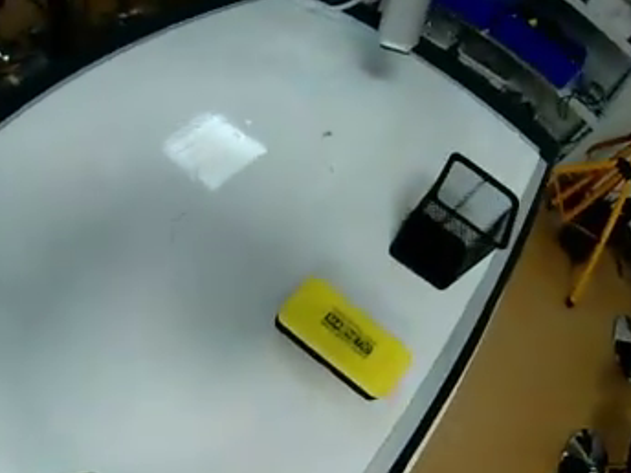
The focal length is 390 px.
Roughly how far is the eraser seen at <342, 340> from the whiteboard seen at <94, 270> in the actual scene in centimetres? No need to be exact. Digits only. 22
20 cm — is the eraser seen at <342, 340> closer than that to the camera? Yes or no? no
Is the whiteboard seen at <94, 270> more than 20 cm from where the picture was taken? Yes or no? yes
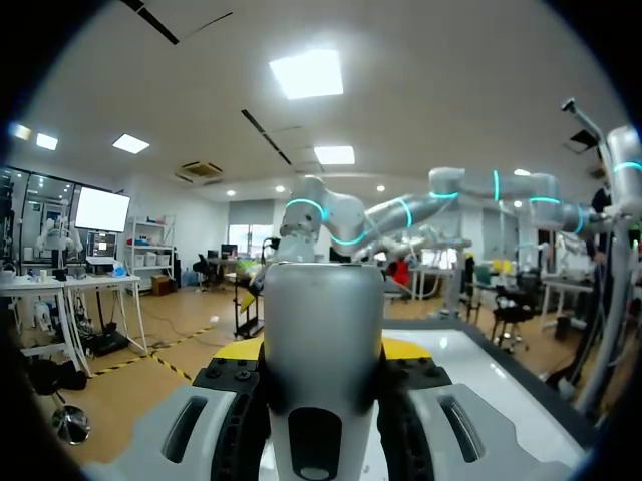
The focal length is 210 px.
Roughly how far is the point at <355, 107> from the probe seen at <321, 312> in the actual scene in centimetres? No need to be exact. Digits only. 254
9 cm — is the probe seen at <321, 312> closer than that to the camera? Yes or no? yes
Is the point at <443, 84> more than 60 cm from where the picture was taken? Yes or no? yes
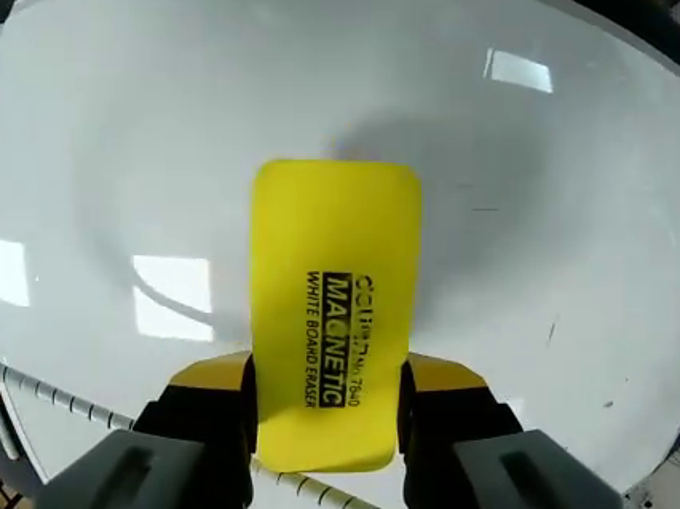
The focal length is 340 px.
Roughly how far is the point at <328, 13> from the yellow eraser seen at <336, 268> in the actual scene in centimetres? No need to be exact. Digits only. 15
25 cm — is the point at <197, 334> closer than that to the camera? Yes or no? yes
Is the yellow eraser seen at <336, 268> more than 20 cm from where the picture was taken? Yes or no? no
